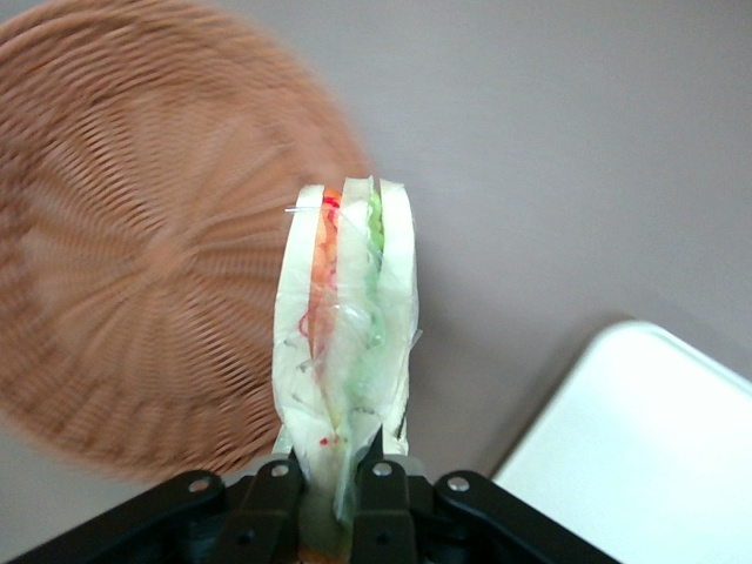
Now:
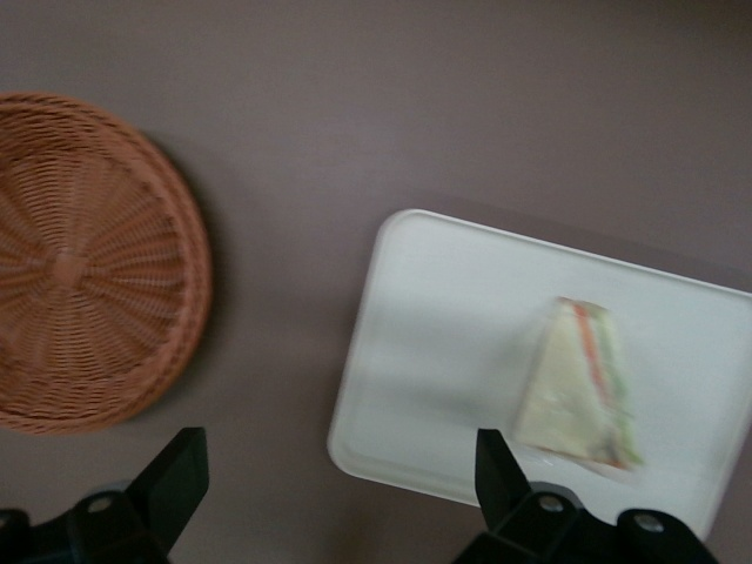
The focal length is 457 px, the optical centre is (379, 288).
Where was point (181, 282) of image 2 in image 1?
hidden
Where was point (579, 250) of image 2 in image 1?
out of view
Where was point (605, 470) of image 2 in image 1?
out of view
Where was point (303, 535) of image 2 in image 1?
out of view
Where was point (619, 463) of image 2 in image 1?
out of view
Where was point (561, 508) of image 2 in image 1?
on the gripper
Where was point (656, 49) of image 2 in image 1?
out of view
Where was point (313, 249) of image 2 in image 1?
[494, 327]
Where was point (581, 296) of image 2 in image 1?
out of view
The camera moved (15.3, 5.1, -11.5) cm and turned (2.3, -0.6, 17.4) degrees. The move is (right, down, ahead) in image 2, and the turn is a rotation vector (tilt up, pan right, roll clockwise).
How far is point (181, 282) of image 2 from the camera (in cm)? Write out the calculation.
Same point in image 1: hidden, so can't triangulate
Depth ≈ 42.5 cm
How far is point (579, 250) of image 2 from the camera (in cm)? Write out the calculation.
Same point in image 1: out of view, so can't triangulate
Depth ≈ 42.0 cm
